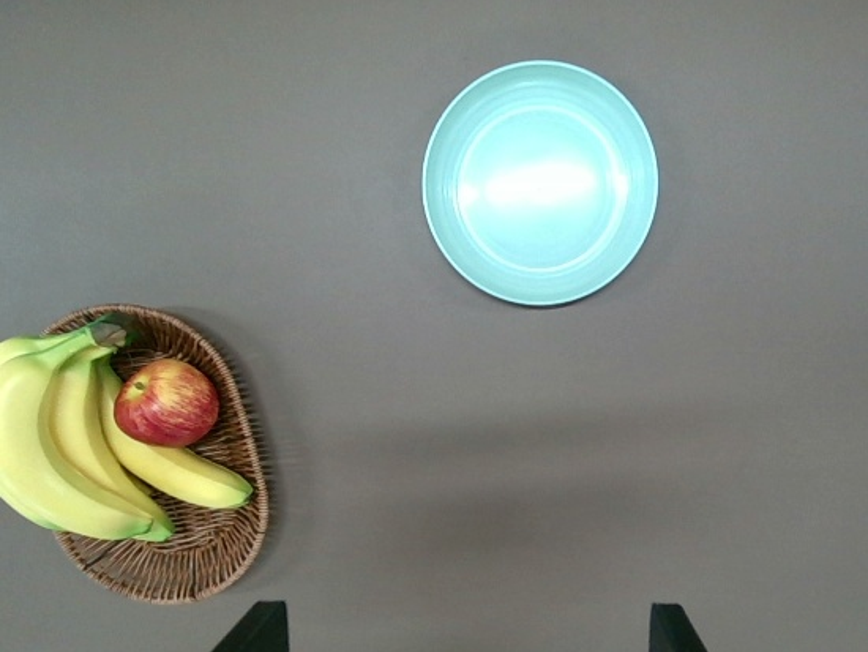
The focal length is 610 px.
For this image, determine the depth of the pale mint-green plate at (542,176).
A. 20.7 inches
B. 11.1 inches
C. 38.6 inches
A. 20.7 inches
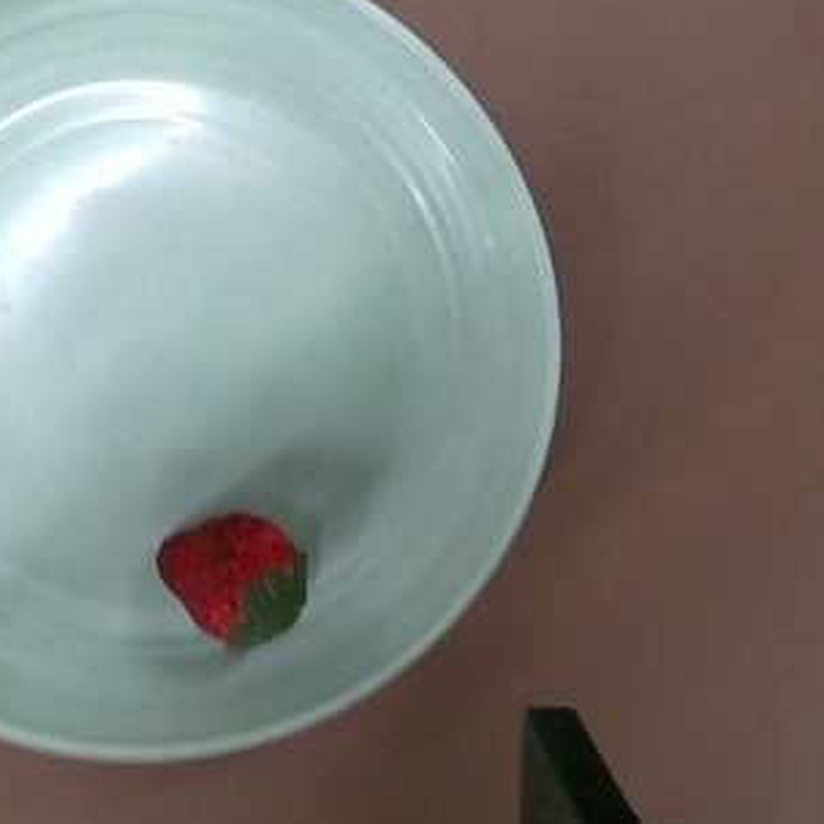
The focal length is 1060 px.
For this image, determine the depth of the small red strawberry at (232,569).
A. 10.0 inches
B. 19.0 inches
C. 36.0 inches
A. 10.0 inches
